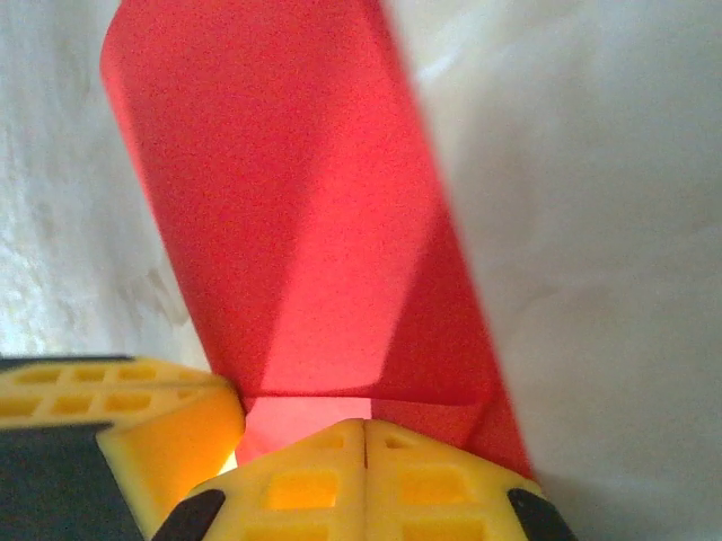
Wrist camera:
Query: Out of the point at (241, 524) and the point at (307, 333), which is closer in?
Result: the point at (241, 524)
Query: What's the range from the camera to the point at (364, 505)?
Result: 2.4 inches
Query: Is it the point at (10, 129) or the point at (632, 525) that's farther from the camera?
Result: the point at (10, 129)
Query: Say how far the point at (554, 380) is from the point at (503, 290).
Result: 0.6 inches
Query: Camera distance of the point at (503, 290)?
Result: 2.6 inches
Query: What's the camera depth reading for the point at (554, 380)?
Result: 2.5 inches
